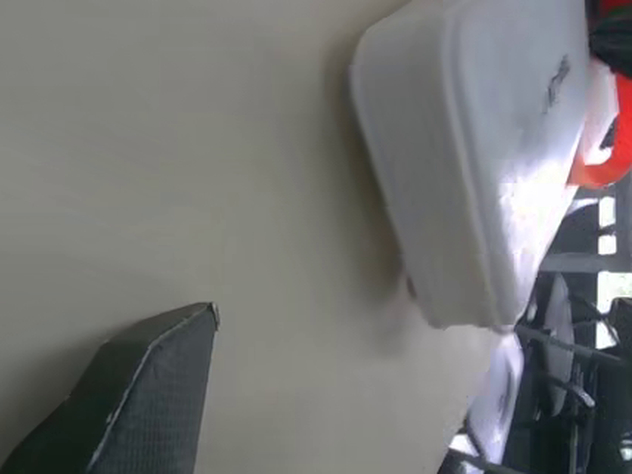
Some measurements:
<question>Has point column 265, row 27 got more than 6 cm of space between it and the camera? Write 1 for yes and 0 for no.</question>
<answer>1</answer>
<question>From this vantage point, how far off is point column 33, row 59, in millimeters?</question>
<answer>Roughly 83 mm from the viewpoint.</answer>
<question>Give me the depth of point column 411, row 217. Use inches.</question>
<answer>Roughly 5.6 in.</answer>
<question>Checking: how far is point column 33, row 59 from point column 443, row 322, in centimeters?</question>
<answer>I'd say 11.5 cm.</answer>
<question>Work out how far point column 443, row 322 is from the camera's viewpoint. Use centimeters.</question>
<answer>The camera is 15.7 cm from point column 443, row 322.</answer>
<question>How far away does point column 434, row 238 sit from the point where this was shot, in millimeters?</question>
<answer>The camera is 141 mm from point column 434, row 238.</answer>
